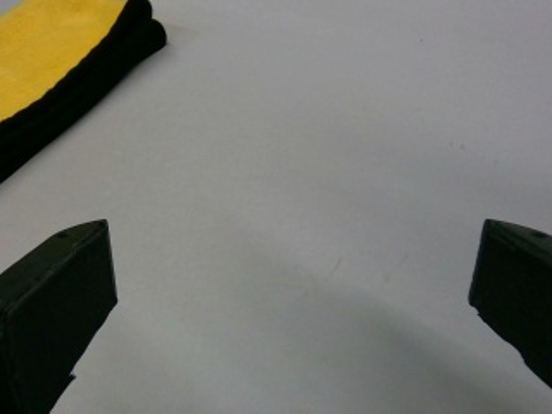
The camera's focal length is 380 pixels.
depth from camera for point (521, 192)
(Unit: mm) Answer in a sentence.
The camera is 159 mm from point (521, 192).
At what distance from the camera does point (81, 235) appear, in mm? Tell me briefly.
79 mm from the camera.
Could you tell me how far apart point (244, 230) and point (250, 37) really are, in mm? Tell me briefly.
Roughly 159 mm.
